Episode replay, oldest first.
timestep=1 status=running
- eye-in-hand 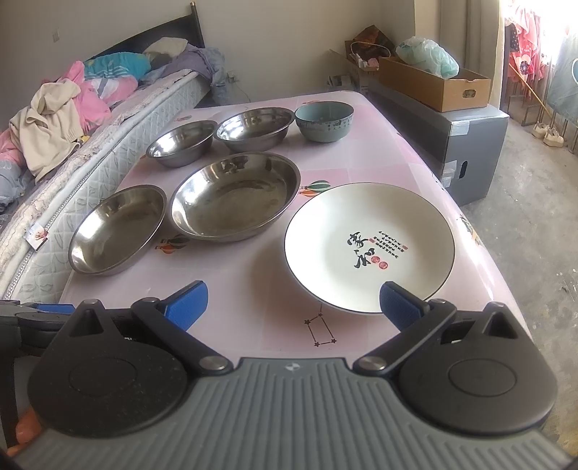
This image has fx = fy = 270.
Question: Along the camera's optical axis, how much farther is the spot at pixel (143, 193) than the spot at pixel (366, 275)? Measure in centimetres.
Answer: 14.9 centimeters

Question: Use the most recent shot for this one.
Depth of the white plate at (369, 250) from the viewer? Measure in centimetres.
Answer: 28.7 centimeters

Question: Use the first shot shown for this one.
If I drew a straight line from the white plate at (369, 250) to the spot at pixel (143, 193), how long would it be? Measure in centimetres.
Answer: 37.2 centimeters

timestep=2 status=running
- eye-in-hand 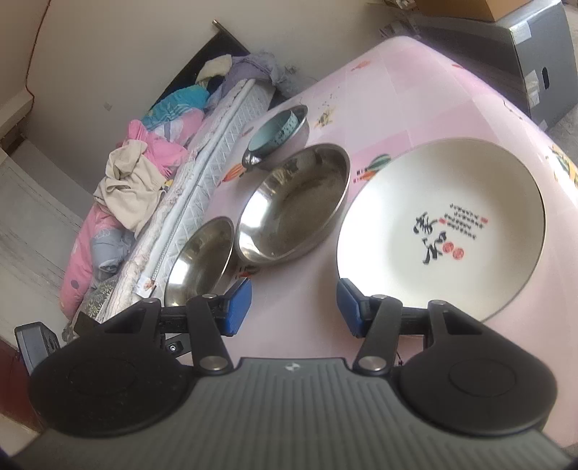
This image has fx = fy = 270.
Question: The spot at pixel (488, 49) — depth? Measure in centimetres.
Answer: 51.8 centimeters

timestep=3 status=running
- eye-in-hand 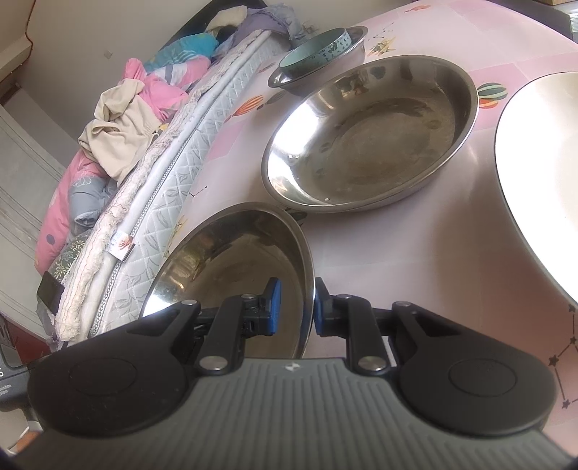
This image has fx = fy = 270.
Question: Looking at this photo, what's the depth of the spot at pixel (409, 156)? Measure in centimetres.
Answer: 19.0 centimeters

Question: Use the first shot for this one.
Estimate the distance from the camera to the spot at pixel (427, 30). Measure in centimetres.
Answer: 107.7 centimeters

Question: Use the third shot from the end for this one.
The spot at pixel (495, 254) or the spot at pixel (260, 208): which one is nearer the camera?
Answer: The spot at pixel (260, 208)

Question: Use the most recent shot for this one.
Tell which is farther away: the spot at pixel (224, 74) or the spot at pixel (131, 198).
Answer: The spot at pixel (224, 74)

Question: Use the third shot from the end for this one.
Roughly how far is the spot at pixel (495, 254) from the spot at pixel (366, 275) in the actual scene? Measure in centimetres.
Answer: 86.0 centimeters

